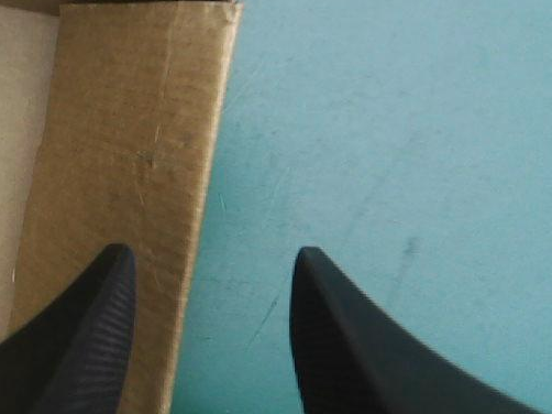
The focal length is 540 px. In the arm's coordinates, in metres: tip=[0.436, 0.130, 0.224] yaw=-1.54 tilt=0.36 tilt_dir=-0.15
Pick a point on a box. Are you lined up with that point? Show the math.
Box: pixel (44, 67)
Where the gripper would land: (189, 206)
Error right in the picture ≈ -0.068 m
Error up in the picture ≈ 0.063 m
Picture right, in the arm's axes = (cos(yaw), sin(yaw)) = (cos(-1.54), sin(-1.54)) = (0.031, -1.000)
Picture up, in the arm's axes = (-sin(yaw), cos(yaw)) = (1.000, 0.031)
Move = error right · picture right + error up · picture up = -0.068 · (0.031, -1.000) + 0.063 · (1.000, 0.031) = (0.061, 0.070) m
Target = tip + move = (0.436, 0.130) + (0.061, 0.070) = (0.497, 0.200) m
Distance to move = √(0.061² + 0.070²) = 0.093 m
Lined up (within 0.02 m)? 0.093 ≥ 0.02, so no
